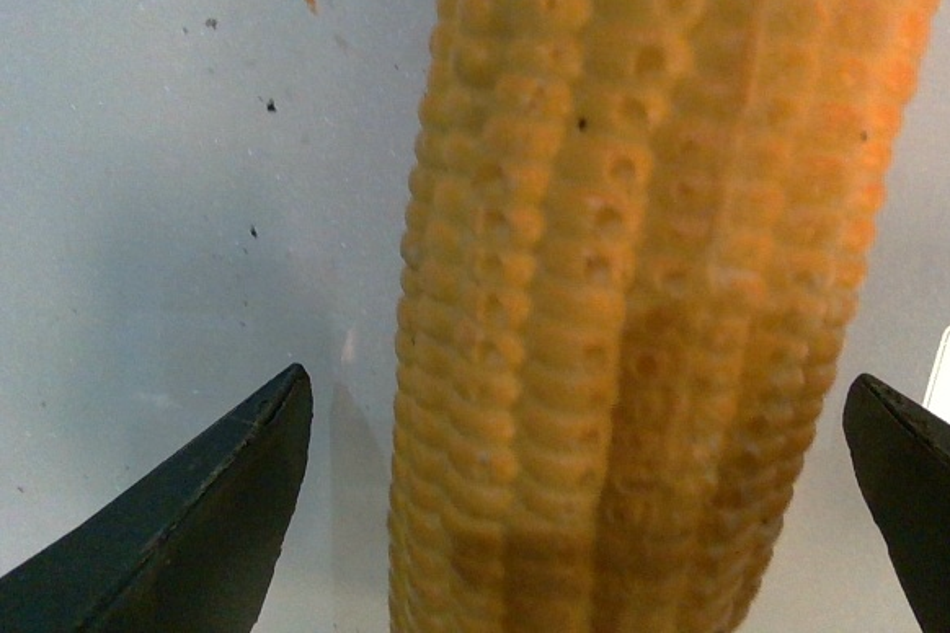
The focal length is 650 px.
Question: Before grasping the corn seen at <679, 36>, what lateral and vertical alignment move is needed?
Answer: right 7 mm and up 57 mm

